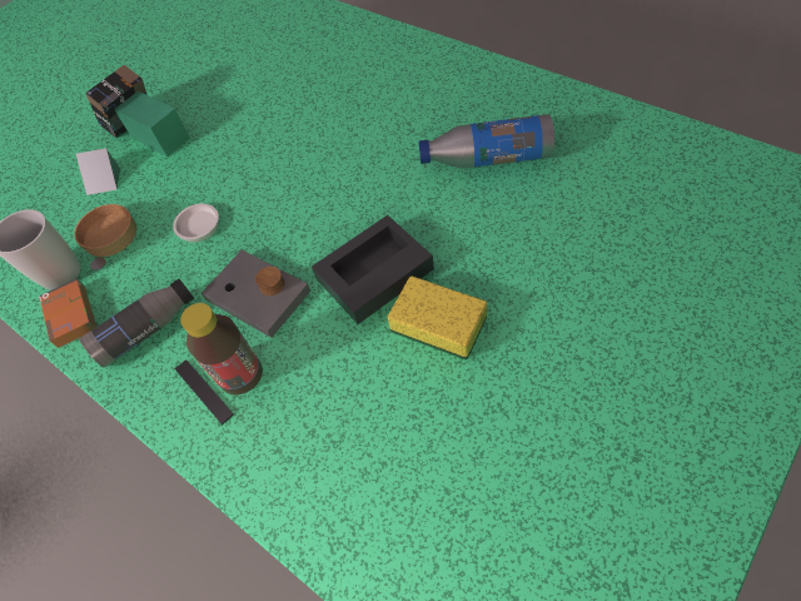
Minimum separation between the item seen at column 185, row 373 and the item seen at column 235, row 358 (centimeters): 0.8
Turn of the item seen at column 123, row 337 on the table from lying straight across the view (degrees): 41
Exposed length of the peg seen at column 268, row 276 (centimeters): 1.7
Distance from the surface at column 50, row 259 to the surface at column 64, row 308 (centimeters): 6.1
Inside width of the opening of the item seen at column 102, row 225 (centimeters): 7.1
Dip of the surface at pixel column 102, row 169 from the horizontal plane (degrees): 43
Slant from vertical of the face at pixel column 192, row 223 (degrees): 89
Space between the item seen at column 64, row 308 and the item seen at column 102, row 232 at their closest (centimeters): 4.5
